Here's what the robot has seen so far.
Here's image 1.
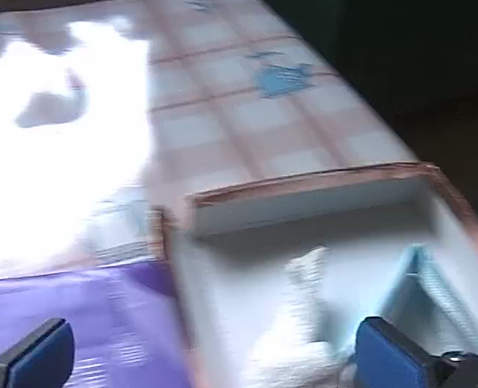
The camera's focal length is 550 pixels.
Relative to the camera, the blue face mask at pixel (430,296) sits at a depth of 29.5 cm.
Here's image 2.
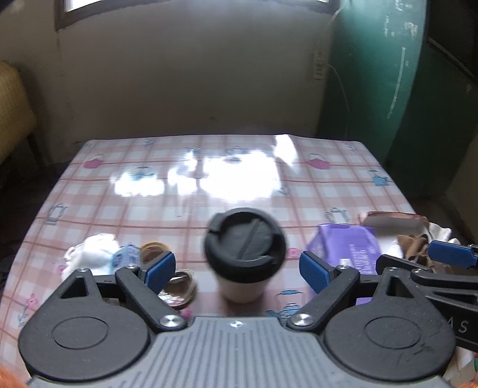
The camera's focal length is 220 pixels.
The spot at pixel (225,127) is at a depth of 116.0 cm.
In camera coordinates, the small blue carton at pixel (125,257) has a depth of 26.9 cm.
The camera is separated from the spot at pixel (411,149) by 69.0 cm.
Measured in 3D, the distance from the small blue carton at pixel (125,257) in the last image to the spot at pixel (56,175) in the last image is 127.4 cm.
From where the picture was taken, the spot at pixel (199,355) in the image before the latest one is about 27.5 cm away.
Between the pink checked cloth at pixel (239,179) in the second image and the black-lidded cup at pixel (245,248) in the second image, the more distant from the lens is the pink checked cloth.
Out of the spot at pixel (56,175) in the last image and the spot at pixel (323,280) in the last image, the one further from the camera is the spot at pixel (56,175) in the last image.
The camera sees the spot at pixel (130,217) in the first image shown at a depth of 34.4 cm.
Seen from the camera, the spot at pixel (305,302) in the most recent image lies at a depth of 28.2 cm.
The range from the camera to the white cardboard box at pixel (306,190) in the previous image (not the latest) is 33.3 cm.
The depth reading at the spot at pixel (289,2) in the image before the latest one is 83.1 cm.
